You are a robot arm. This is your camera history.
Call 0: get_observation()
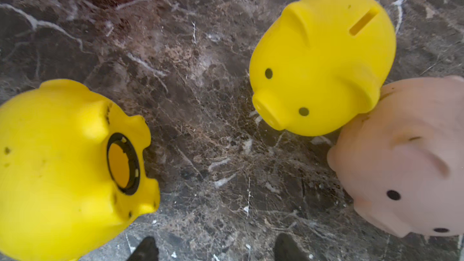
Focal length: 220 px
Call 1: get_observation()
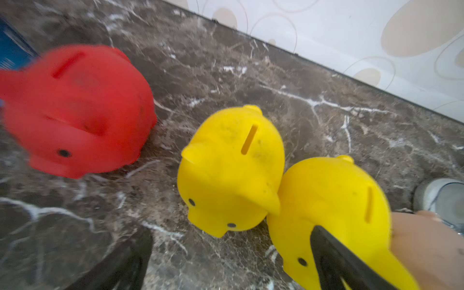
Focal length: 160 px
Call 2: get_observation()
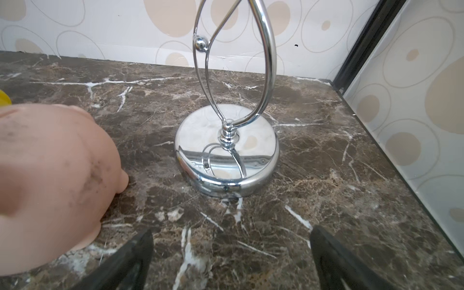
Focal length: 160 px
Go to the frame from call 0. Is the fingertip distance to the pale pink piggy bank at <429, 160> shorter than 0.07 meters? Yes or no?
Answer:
No
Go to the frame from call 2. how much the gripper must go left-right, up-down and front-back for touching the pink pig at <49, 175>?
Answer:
0.107 meters to the left, 0.030 meters up and 0.014 meters forward to reach the pink pig at <49, 175>.
